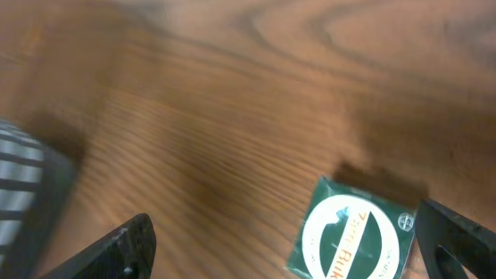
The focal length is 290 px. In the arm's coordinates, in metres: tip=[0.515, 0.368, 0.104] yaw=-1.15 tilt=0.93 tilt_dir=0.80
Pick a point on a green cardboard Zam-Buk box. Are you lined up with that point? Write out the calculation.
Green cardboard Zam-Buk box: pixel (353, 242)
Going straight down, the gripper lands at: (342, 241)
Offset right in the picture ≈ 0.006 m
Offset up in the picture ≈ -0.001 m
Picture right, in the arm's axes = (cos(yaw), sin(yaw)) = (cos(-1.15), sin(-1.15)) = (0.408, -0.913)
Picture up, in the arm's axes = (-sin(yaw), cos(yaw)) = (0.913, 0.408)
Move = offset right × picture right + offset up × picture up = 0.006 × (0.408, -0.913) + (-0.001) × (0.913, 0.408) = (0.002, -0.006) m
New position = tip + move = (0.515, 0.368) + (0.002, -0.006) = (0.517, 0.362) m
Length of the move = √(0.002² + (-0.006)²) = 0.006 m
Lined up (within 0.02 m)? 0.006 < 0.02, so yes
